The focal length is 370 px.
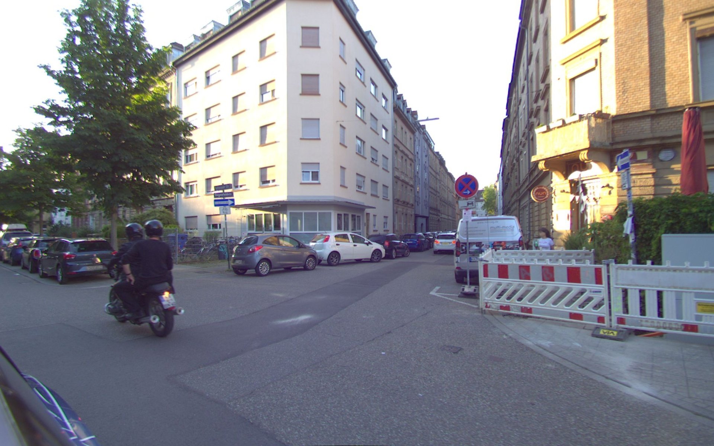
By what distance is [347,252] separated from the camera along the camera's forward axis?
17.0 metres

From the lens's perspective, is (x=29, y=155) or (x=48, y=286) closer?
(x=48, y=286)

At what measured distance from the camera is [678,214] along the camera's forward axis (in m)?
5.99

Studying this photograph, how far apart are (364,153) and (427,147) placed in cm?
3394

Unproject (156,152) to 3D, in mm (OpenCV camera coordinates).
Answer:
(-8201, -2830, 15597)

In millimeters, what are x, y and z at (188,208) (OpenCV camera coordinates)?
(-14019, -1107, 31932)

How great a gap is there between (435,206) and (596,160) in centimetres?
5810

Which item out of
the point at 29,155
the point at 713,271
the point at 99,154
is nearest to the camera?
the point at 713,271

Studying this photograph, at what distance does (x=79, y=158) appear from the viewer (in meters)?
15.6

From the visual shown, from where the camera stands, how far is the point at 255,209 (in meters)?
24.3

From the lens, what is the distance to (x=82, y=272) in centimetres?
1214

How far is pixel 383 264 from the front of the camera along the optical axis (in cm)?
1737

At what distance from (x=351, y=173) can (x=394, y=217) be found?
41.9ft

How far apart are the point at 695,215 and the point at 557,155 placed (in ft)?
26.4

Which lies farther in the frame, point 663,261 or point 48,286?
point 48,286

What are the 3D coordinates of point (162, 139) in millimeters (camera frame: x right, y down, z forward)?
(-8209, -3471, 16102)

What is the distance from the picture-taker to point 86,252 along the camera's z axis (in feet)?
40.6

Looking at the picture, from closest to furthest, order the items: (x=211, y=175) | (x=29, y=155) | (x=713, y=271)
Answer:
(x=713, y=271), (x=29, y=155), (x=211, y=175)

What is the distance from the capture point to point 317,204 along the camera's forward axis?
920 inches

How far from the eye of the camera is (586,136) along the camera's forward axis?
12187 millimetres

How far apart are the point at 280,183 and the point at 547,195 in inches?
603

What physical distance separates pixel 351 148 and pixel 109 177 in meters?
16.3

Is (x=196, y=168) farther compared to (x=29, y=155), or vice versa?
(x=196, y=168)
